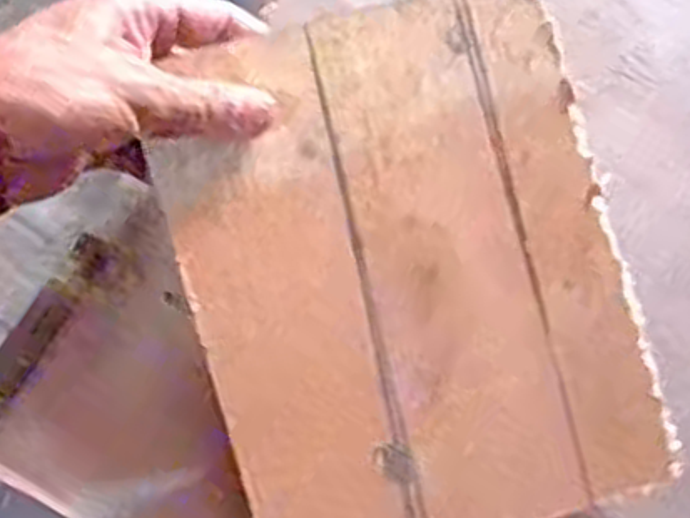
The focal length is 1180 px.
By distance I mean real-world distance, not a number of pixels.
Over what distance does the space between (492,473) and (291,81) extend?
0.590 feet

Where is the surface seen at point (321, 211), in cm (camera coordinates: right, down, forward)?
(-0.9, -1.9, 47.5)

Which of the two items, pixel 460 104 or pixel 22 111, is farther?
pixel 460 104

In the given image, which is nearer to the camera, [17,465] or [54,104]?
[54,104]

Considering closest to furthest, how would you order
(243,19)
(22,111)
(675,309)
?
(22,111), (243,19), (675,309)

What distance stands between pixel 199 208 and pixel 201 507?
12.7cm

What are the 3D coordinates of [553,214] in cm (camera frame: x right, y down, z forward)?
(8.6, -1.8, 48.6)

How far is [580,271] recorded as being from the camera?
0.489 metres

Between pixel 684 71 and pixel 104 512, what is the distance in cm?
33.0

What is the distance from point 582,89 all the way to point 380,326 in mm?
158

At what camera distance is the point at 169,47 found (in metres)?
0.460

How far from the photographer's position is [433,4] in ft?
1.568

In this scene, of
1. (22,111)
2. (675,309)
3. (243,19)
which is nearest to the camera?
(22,111)

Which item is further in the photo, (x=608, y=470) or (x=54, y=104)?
(x=608, y=470)

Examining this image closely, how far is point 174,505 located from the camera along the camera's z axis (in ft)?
1.634

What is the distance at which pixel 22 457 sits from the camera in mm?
499

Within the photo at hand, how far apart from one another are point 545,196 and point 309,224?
0.098 m

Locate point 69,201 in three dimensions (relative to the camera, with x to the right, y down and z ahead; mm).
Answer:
(-173, -36, 745)

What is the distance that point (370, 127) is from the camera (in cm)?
47.4

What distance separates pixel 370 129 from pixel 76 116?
0.397ft

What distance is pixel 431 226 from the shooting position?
18.96 inches

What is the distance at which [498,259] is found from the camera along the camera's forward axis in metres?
0.485

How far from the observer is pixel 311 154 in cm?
47.2
